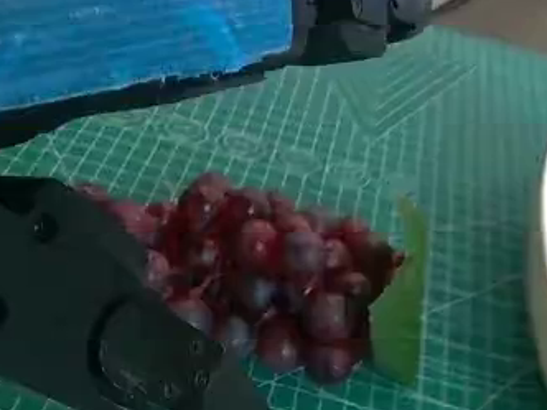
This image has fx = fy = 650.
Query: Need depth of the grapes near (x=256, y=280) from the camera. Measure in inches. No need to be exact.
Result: 9 in
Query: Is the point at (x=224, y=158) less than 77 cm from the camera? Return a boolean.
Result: True
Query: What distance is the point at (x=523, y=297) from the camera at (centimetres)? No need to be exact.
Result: 30 cm
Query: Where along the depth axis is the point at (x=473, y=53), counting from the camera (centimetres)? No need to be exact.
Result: 45 cm
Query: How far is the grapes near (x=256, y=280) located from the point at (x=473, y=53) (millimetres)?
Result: 294 mm
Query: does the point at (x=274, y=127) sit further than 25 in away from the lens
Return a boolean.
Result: False
